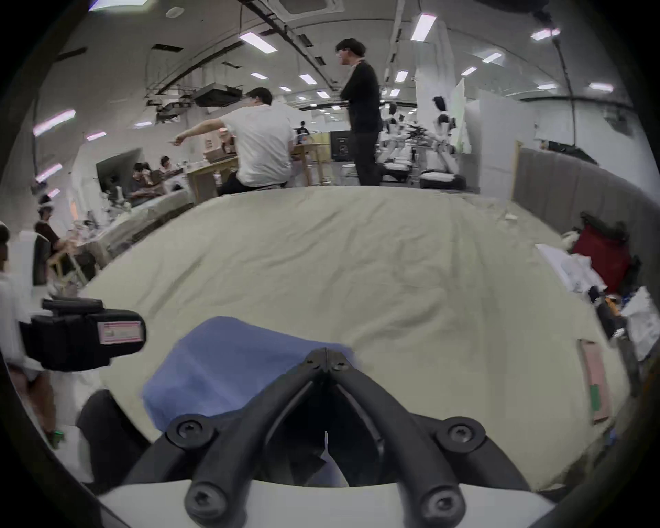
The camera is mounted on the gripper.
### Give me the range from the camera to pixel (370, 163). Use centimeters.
157.8

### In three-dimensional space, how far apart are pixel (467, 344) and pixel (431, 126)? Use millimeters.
2944

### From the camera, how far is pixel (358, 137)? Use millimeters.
1458

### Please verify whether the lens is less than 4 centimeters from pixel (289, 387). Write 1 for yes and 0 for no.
0

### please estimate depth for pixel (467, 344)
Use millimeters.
202

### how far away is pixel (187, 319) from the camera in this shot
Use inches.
10.7

